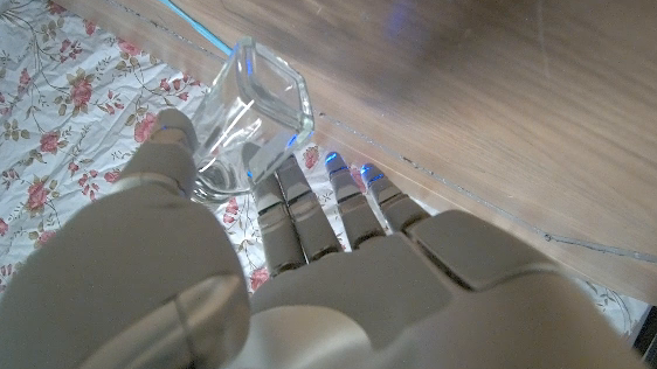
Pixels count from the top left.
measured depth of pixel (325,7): 13 cm
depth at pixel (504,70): 11 cm
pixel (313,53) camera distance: 17 cm
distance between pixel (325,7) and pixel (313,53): 5 cm
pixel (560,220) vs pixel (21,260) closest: Pixel (560,220)
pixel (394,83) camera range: 16 cm
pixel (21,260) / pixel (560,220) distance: 96 cm
